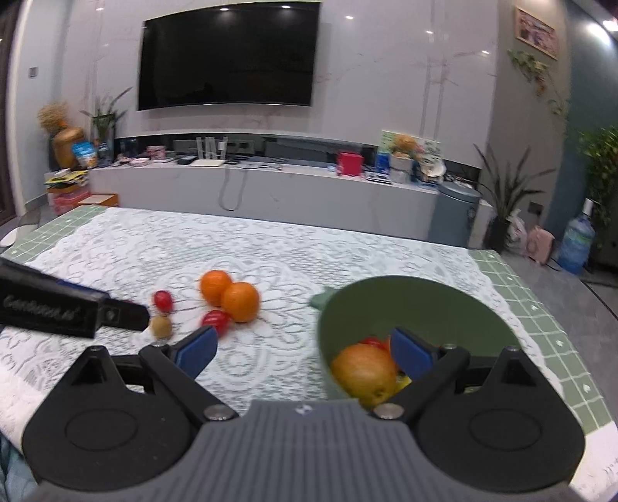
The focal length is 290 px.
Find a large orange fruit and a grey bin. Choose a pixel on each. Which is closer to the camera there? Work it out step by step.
Large orange fruit: pixel (241, 299), depth ≈ 32.2 cm
Grey bin: pixel (458, 202), depth ≈ 132.8 cm
Compare the depths: 32.2 < 132.8
Answer: large orange fruit
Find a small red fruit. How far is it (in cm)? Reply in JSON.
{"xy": [162, 299], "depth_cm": 32.9}
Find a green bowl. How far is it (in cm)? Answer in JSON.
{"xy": [370, 307], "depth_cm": 29.9}
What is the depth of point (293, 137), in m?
1.756
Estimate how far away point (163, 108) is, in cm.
166.7
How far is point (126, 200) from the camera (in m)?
1.749
